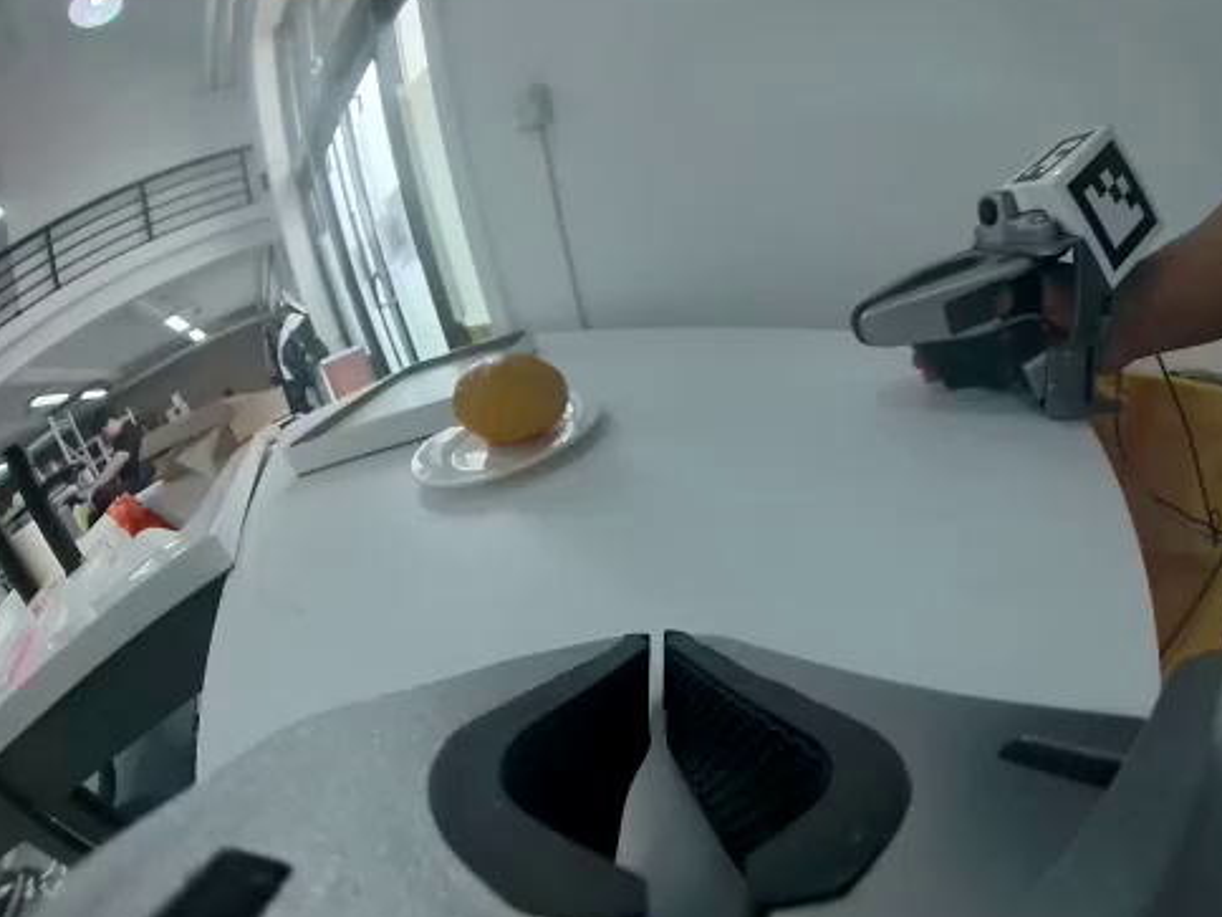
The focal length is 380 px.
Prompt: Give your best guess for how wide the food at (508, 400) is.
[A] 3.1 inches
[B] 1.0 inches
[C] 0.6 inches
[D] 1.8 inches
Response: [A]

